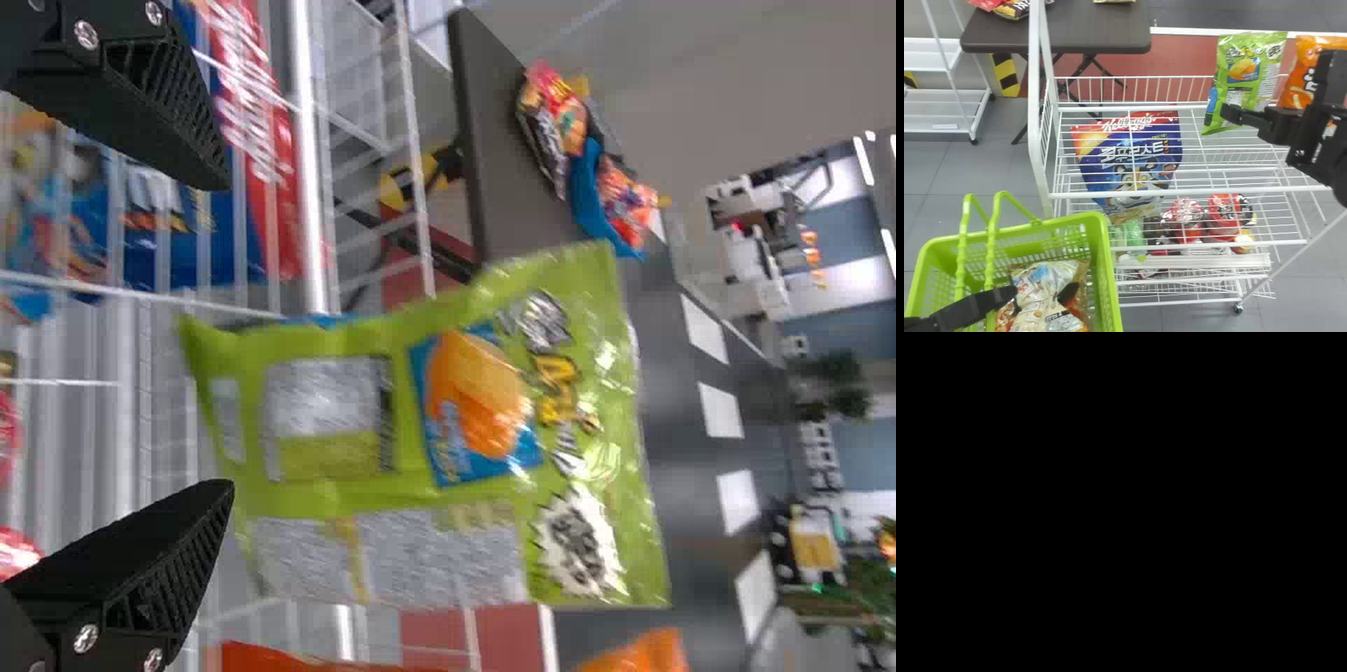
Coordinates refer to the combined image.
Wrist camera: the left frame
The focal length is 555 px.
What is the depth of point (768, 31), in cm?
128.9
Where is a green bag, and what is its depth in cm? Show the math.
Pixel: (420, 462)
Endpoints: (401, 307), (457, 606)
Apparent size = √((457 - 401)² + (606 - 307)²) = 304 px
Physical size ≈ 13.7 cm
Depth = focal length · physical size / apparent size = 555 · 13.7 / 304 = 25.0 cm
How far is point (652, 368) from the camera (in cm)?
425.0
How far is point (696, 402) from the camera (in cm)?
500.1
